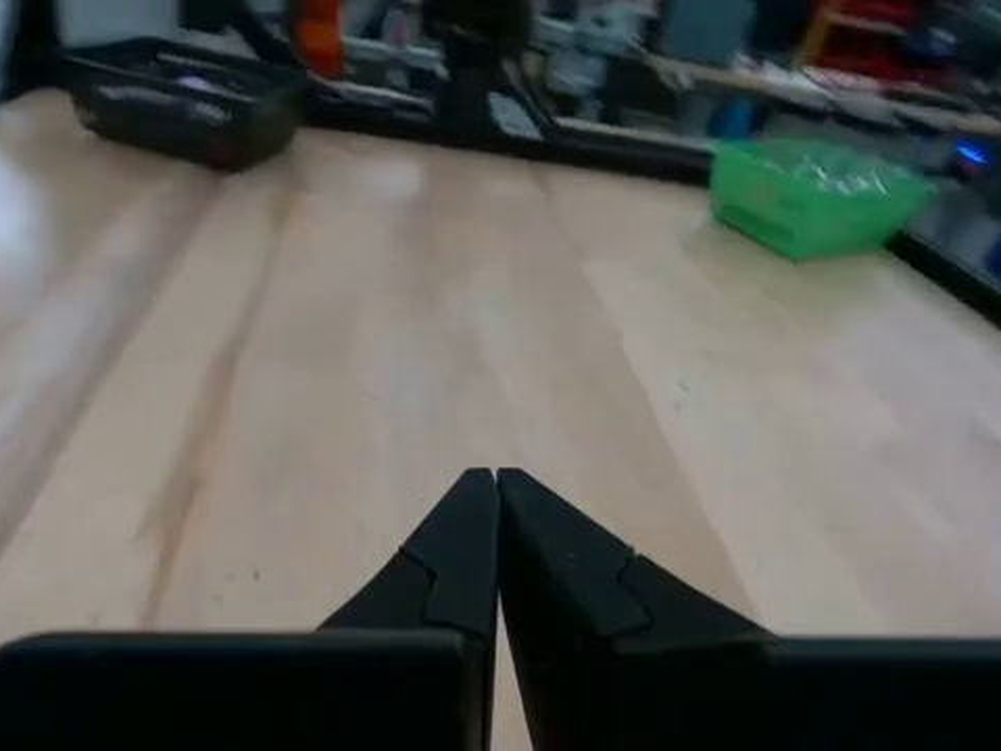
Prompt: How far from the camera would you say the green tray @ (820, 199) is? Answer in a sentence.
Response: The green tray @ (820, 199) sits about 0.484 m away.

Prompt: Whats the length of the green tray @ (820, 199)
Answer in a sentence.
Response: It comes to about 0.173 m.

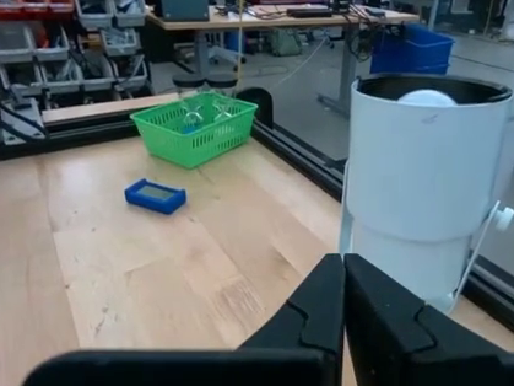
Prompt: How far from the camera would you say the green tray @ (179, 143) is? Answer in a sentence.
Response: The green tray @ (179, 143) sits about 0.525 m away.

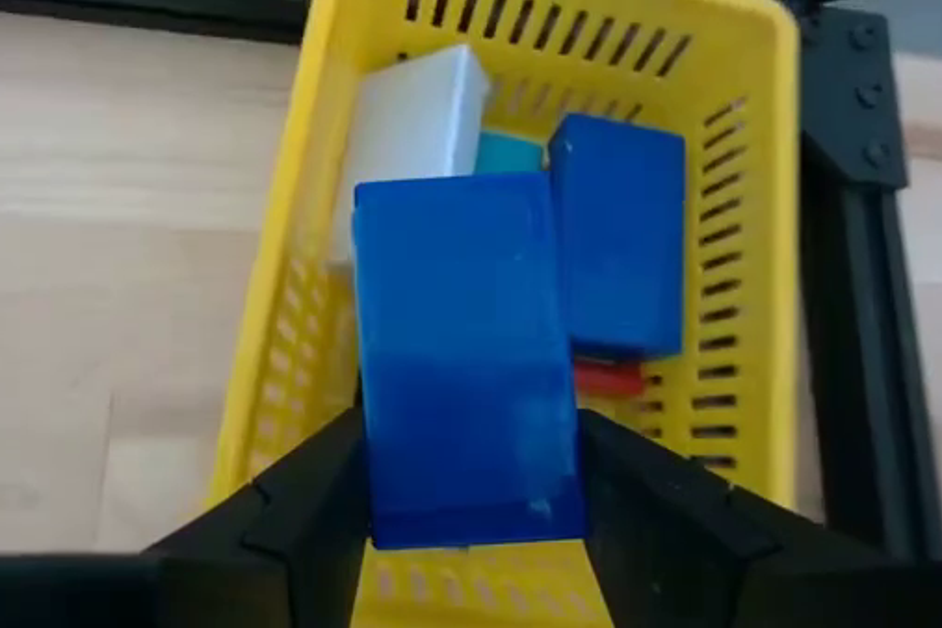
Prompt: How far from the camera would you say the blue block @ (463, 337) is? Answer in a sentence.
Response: The blue block @ (463, 337) sits about 0.099 m away.

